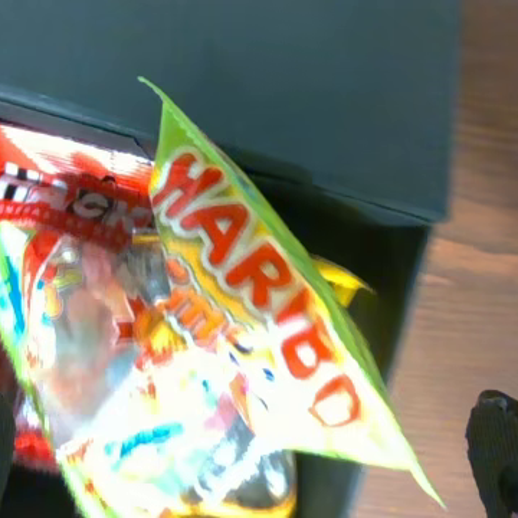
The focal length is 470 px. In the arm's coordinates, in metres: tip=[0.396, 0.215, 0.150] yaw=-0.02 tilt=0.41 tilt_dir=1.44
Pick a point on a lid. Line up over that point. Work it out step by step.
Lid: at (311, 81)
Spot straight below the gripper: (226, 314)
Error right in the image ≈ 0.032 m
Error up in the image ≈ 0.102 m
Image right, in the arm's axes = (cos(yaw), sin(yaw)) = (cos(-0.02), sin(-0.02)) = (1.000, -0.020)
Image up, in the arm's axes = (-sin(yaw), cos(yaw)) = (0.020, 1.000)
Move = error right × image right + error up × image up = 0.032 × (1.000, -0.020) + 0.102 × (0.020, 1.000) = (0.034, 0.101) m
Target = tip + move = (0.396, 0.215) + (0.034, 0.101) = (0.430, 0.316) m
Distance to move = √(0.034² + 0.101²) = 0.107 m
Lined up before moving (within 0.02 m)? 0.107 ≥ 0.02, so no
